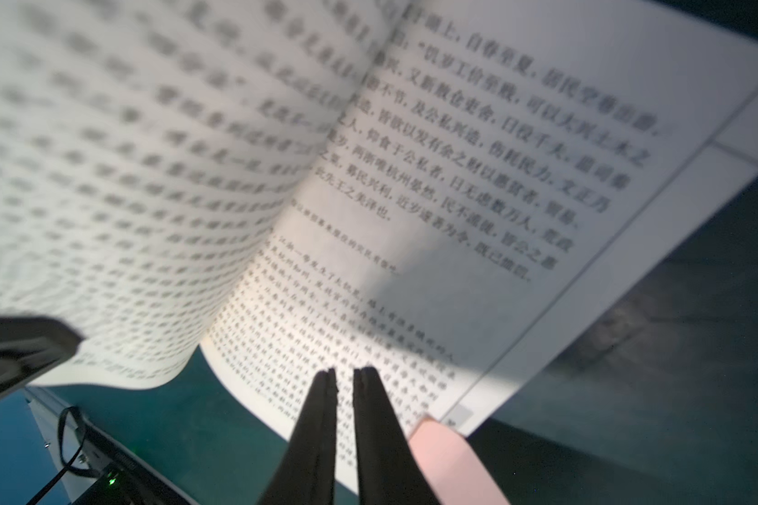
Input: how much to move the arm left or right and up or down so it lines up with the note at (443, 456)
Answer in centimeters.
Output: Right: 3.9 centimeters; down: 3.5 centimeters
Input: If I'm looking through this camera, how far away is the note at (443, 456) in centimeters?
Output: 11.3 centimeters
